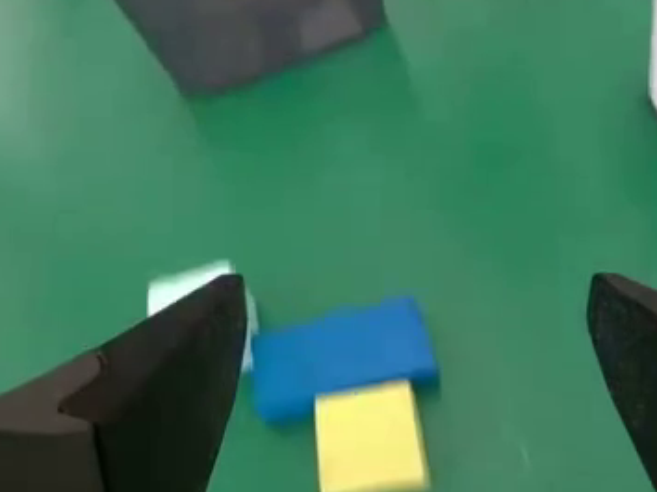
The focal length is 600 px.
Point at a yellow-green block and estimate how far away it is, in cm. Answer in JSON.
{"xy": [373, 470], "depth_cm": 17.8}
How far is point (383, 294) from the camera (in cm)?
23.1
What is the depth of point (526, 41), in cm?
30.4
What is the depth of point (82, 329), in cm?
24.9
